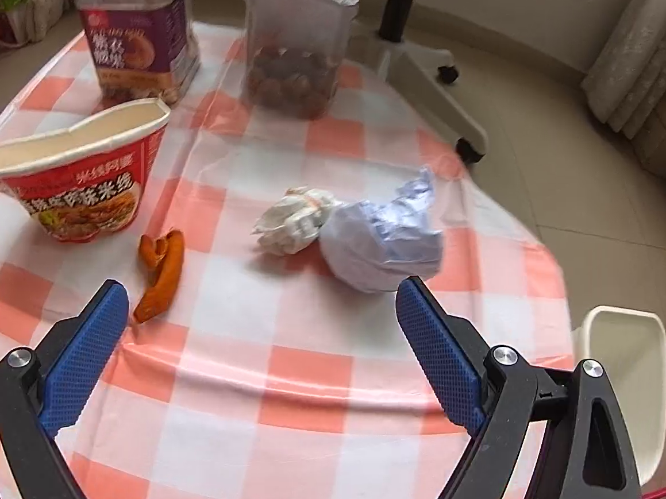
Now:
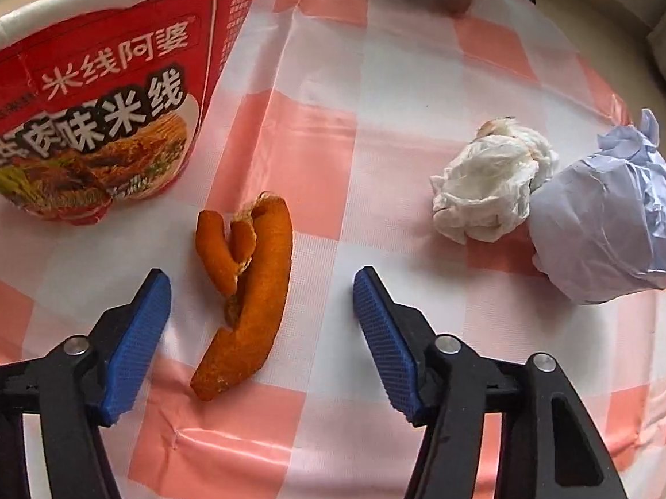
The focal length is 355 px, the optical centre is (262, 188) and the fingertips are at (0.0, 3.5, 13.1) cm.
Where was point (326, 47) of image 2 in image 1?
[216, 150]
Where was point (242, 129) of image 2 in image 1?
[165, 195]
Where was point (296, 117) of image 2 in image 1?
[193, 191]
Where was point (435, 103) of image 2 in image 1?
[277, 180]
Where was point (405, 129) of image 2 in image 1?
[256, 196]
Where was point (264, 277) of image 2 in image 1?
[169, 263]
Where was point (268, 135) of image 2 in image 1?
[177, 200]
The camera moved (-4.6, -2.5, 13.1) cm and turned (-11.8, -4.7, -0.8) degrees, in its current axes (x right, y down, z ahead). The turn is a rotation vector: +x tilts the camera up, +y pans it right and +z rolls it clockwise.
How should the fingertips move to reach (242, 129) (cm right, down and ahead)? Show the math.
Match in image 1: (165, 195)
Lens distortion: too large to triangulate
Estimated depth ~ 14.5 cm
Right of the camera = (x - centre x) * depth / focal length = (242 - 262) * 14.5 / 355 = -0.8 cm
Down from the camera = (y - centre y) * depth / focal length = (129 - 188) * 14.5 / 355 = -2.4 cm
Offset = (right, down, depth) - fingertips = (-0.8, -2.4, 14.5) - (0.0, 3.5, 13.1) = (-0.8, -5.9, 1.4) cm
If I closed now, would that point be between the fingertips? no
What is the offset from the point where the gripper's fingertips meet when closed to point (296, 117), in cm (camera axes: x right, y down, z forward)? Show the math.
Match in image 1: (193, 191)
Lens distortion: small
Corrected for the turn = (193, 191) rotated by (11.8, 4.7, 0.8) degrees = (222, 117)
Parallax in x = 222 - 296 = -74 px
Pixels from centre = 222 - 262 = -40 px
Depth = (focal length * move right - pixels from centre * move ahead) / parallax = (355 * (-4.6) - (-40) * 13.1) / (-74) = (-1633 - (-524)) / (-74) = -1109 / (-74) = 15.0 cm
Right of the camera = (x - centre x) * depth / focal length = (296 - 262) * 15.0 / 355 = 1.4 cm
Down from the camera = (y - centre y) * depth / focal length = (117 - 188) * 15.0 / 355 = -3.0 cm
Offset = (right, down, depth) - fingertips = (1.4, -3.0, 15.0) - (0.0, 3.5, 13.1) = (1.4, -6.5, 1.9) cm
If I closed now, would that point be between the fingertips? no
